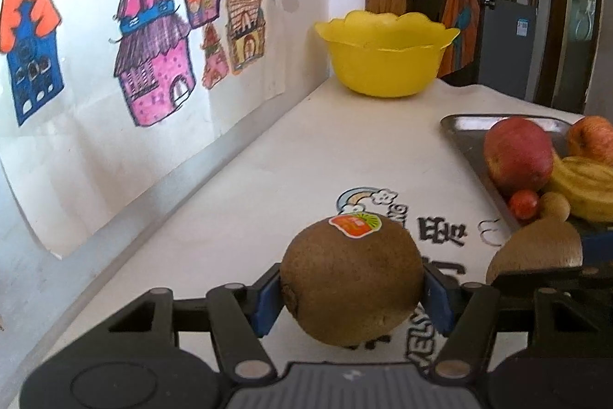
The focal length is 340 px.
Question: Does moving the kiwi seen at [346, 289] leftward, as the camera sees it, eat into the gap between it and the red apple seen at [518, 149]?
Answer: no

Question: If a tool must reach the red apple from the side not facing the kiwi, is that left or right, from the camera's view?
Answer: right

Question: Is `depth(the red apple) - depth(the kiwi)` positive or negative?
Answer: positive

